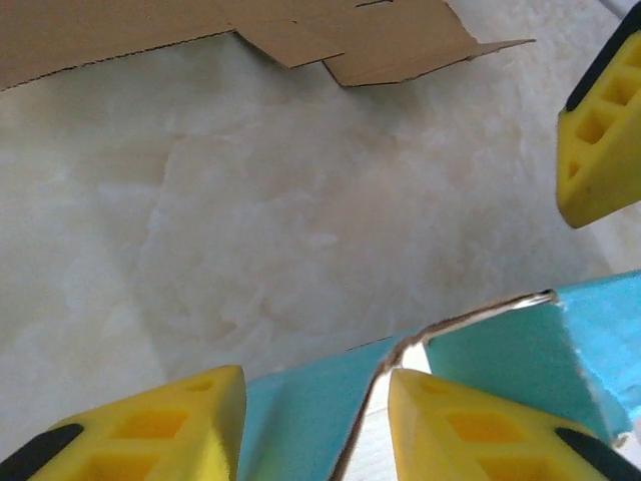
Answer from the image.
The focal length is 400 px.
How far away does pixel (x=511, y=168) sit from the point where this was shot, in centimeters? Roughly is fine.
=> 28 centimeters
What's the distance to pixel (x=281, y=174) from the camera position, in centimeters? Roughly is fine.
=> 21 centimeters
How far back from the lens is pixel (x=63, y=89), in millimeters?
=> 183 millimeters
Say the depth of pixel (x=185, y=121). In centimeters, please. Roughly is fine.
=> 20 centimeters
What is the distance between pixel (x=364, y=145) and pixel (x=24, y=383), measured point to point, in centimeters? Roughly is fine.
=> 20 centimeters
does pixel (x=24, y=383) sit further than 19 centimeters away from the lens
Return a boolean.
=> false
